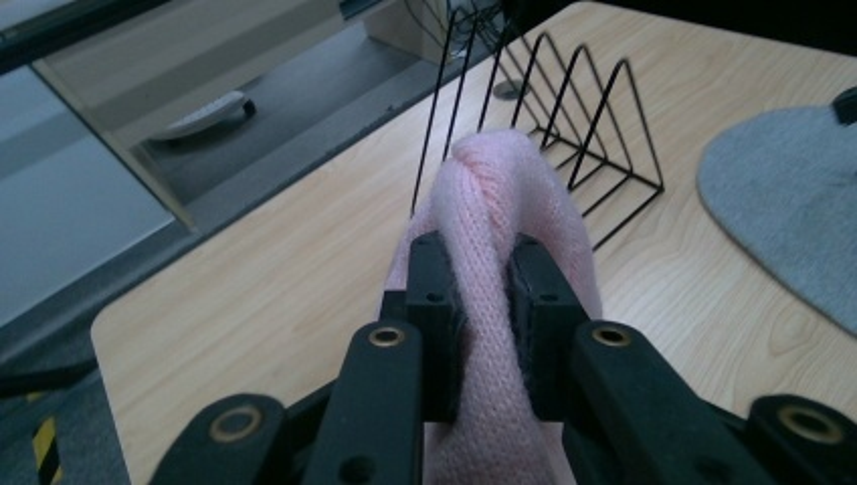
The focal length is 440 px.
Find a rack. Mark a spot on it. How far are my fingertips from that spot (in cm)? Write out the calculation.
Where the fingertips would meet: pixel (469, 267), depth ≈ 11.2 cm
Rack: pixel (581, 100), depth ≈ 52.6 cm
Ahead = object depth - fingertip depth = 52.6 - 11.2 = 41.4 cm
Right of the fingertips ≈ 17.5 cm
Down from the fingertips ≈ -17.7 cm
Distance = sqrt(ahead^2 + right^2 + down^2) = sqrt(41.4^2 + 17.5^2 + (-17.7)^2) = 48.3 cm
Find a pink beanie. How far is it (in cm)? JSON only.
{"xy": [498, 197], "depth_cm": 10.5}
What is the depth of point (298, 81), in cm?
191.6
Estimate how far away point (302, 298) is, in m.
0.42
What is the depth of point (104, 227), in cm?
126.0
